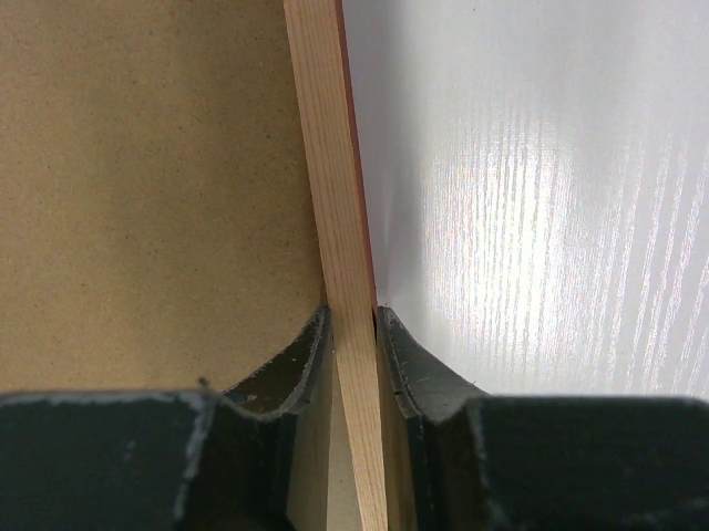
Q: How far away from the viewer does the spot at x=449, y=282 sit?
1: 98 mm 2: 151 mm
A: 2
Q: Tell me if the spot at x=336, y=423 is farther away than the spot at x=358, y=112.
1: No 2: Yes
A: 2
Q: In this picture, how far from the camera is the spot at x=250, y=299?
1: 34 mm 2: 155 mm 3: 72 mm 4: 334 mm
A: 2
Q: Depth reading at the spot at x=386, y=175?
1: 72 mm 2: 143 mm
A: 2
Q: Depth estimate for the spot at x=266, y=222, please.
1: 83 mm 2: 146 mm
A: 2
Q: What depth would a depth sensor at the camera report for the spot at x=420, y=169?
1: 87 mm 2: 141 mm
A: 2
